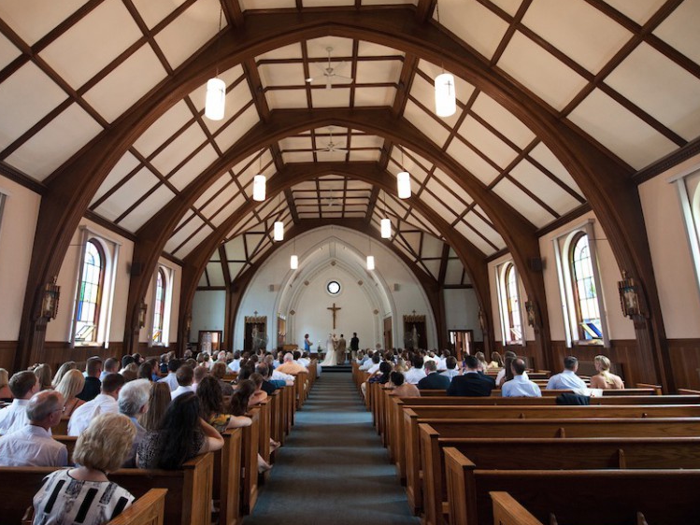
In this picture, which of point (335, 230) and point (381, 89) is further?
point (335, 230)

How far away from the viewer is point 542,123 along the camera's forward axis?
7.25 m

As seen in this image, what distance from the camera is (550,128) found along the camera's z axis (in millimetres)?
7257

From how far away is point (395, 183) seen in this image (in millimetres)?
12985

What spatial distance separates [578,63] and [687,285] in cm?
331

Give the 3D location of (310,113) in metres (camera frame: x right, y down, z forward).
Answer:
(-0.94, -3.47, 10.11)

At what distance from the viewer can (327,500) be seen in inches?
148

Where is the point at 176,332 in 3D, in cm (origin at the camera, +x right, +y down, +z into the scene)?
(-503, 200, 1229)

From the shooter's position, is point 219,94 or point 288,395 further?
point 288,395

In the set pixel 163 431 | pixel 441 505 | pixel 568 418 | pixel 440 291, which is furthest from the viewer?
pixel 440 291

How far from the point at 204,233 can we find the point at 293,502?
409 inches

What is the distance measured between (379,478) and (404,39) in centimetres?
635

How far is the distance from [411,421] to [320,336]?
52.7 feet

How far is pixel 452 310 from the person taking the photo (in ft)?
55.2

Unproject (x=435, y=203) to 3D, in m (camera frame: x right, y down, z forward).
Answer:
(2.34, -1.69, 12.75)

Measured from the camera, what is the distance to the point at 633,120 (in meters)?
6.50

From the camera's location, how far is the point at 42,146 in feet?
20.0

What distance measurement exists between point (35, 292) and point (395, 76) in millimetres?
7544

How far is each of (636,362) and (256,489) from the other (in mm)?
6558

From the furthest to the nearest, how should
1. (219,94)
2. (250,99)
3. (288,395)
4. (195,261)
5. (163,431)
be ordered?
(195,261), (250,99), (288,395), (219,94), (163,431)

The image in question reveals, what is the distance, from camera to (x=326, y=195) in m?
15.6

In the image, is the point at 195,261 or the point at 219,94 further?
the point at 195,261

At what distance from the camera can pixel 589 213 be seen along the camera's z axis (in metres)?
8.55
